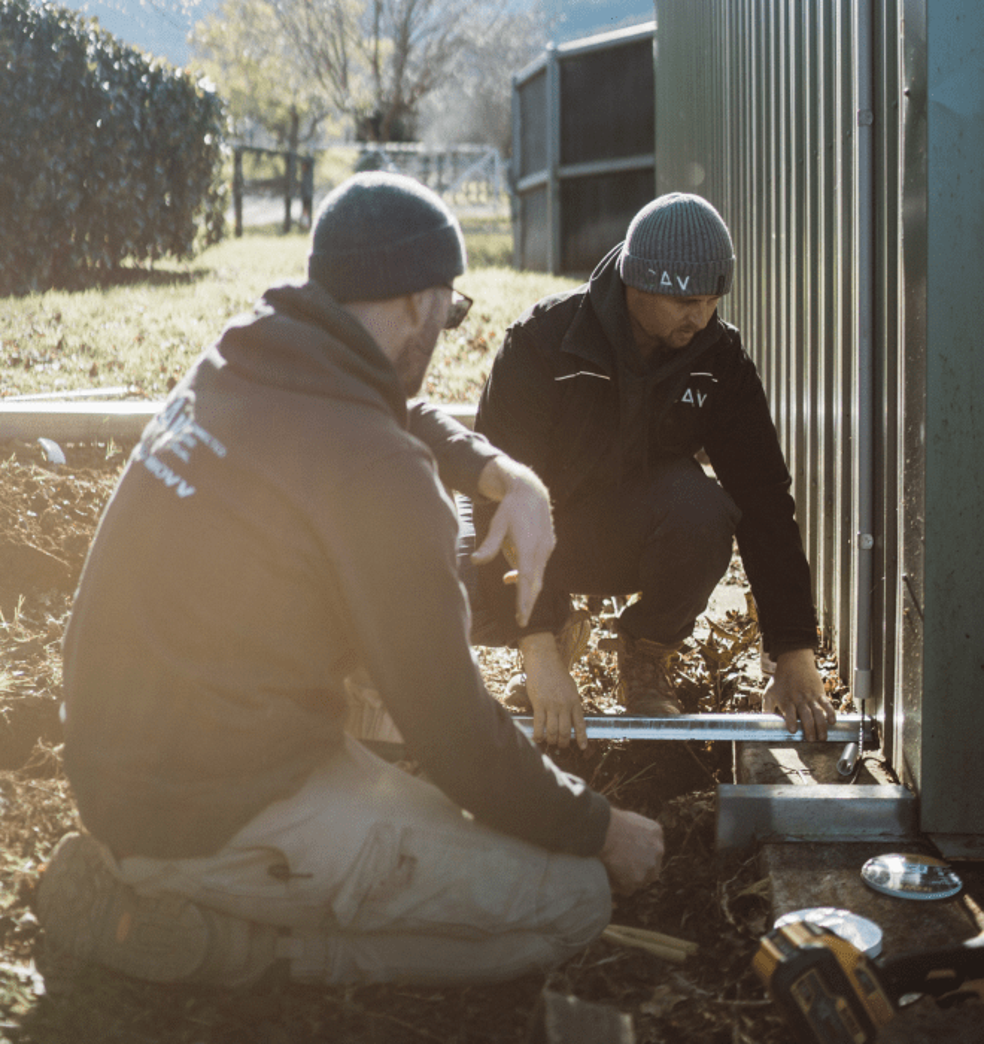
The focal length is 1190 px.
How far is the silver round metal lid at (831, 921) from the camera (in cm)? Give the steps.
Endpoints: (779, 916), (881, 948)
Actual size ≈ 22.2 cm
Size in pixels = √((881 - 779)² + (948 - 916)²) = 107 px
Distance = focal length × actual size / size in pixels = 1190 × 22.2 / 107 = 246.9 cm
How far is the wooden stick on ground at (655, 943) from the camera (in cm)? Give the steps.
Endpoints: (604, 929), (693, 955)
Actual size ≈ 19.9 cm
Size in pixels = √((693 - 604)² + (955 - 929)²) = 93 px
Distance = focal length × actual size / size in pixels = 1190 × 19.9 / 93 = 254.6 cm
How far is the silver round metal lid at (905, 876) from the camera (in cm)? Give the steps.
Endpoints: (860, 872), (961, 880)
Actual size ≈ 22.9 cm
Size in pixels = √((961 - 860)² + (880 - 872)²) = 101 px
Distance = focal length × actual size / size in pixels = 1190 × 22.9 / 101 = 269.8 cm
